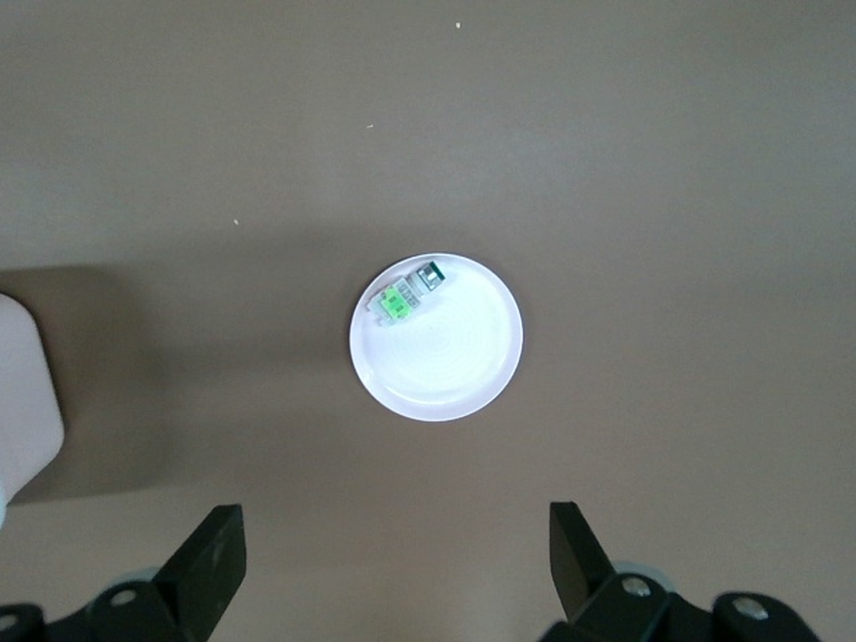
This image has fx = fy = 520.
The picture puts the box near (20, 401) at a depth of 0.48 m.
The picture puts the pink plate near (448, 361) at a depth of 0.57 m.
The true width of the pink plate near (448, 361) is 0.19 m.
